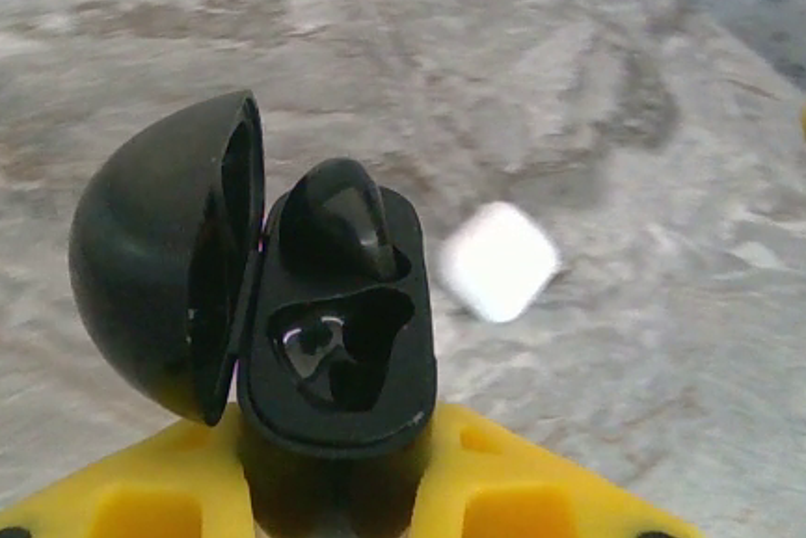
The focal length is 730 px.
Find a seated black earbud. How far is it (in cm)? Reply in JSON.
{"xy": [334, 216], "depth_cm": 8.5}
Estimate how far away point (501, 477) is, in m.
0.070
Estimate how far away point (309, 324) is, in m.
0.081
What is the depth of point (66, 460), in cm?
23.0
